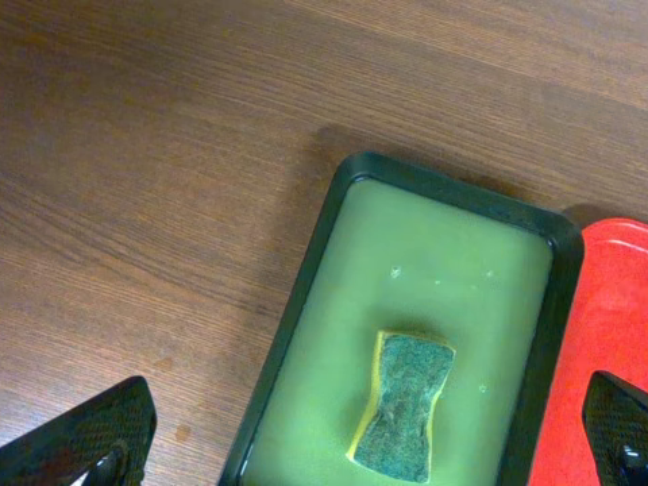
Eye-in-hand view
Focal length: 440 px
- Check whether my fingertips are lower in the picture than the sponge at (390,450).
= Nope
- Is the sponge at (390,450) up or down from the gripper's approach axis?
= down
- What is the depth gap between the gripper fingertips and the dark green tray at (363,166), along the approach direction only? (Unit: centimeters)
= 25.9
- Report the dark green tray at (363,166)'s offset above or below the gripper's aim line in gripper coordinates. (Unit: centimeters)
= 2.3 down
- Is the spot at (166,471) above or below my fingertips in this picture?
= Below
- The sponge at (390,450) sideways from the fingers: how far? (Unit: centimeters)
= 1.3 right
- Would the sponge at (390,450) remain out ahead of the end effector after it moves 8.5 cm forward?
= Yep
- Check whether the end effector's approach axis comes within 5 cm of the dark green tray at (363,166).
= Yep
